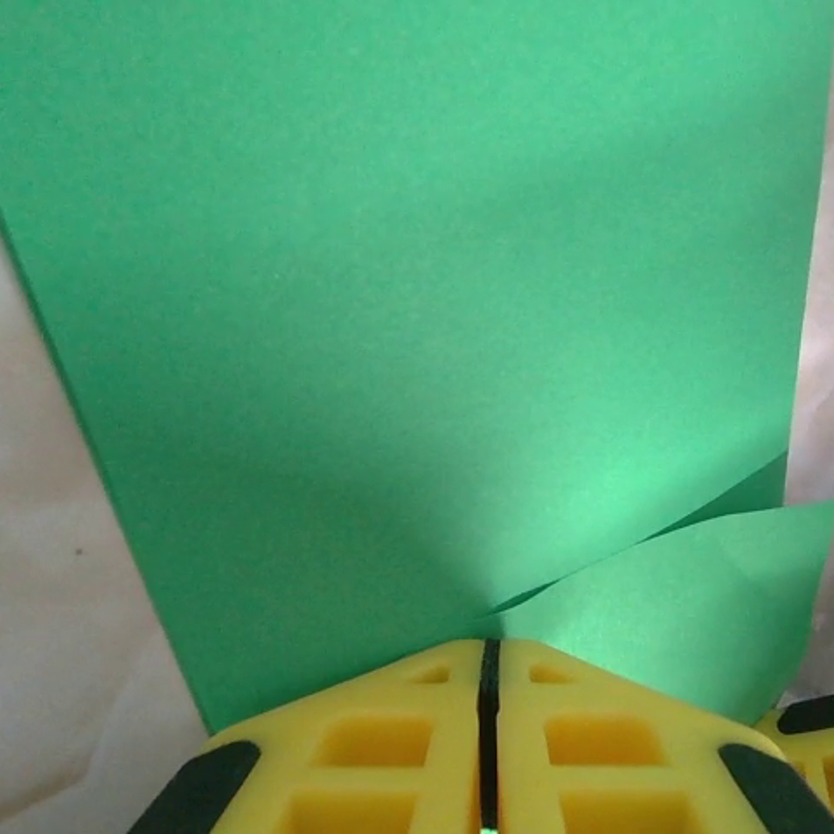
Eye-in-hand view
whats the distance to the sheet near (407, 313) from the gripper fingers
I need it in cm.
approx. 5.1 centimetres

